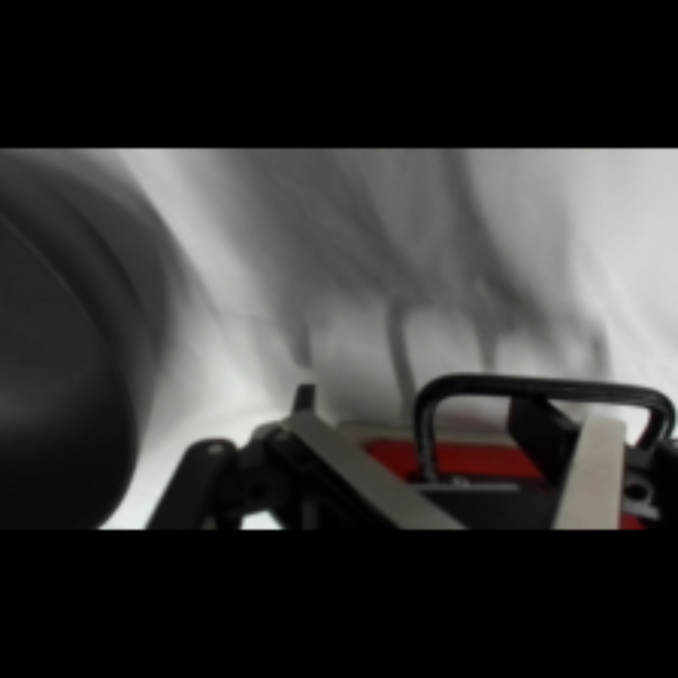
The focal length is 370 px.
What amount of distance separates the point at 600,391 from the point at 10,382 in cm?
26.2

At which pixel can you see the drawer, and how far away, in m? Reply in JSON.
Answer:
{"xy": [485, 461], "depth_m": 0.183}

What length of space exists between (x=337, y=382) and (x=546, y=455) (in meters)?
0.095

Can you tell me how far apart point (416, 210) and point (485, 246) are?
3.4 cm

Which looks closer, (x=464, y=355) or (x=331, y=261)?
(x=331, y=261)

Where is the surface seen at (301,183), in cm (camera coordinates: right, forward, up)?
(-1.5, 14.1, 6.2)

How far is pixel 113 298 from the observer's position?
0.111 metres

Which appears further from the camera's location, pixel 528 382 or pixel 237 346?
pixel 237 346

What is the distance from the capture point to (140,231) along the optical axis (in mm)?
149

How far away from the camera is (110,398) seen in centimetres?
17.4

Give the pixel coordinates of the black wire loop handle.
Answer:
[546, 388]

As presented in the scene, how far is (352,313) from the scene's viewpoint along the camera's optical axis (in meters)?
0.166

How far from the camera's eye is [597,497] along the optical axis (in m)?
0.075

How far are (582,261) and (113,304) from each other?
0.180 m

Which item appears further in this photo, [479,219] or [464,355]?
[464,355]

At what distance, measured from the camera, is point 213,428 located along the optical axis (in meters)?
0.195

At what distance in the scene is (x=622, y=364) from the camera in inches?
7.11

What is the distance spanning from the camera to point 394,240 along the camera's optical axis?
15.2cm

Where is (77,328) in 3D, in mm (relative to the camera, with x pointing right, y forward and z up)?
(-121, 168, 7)
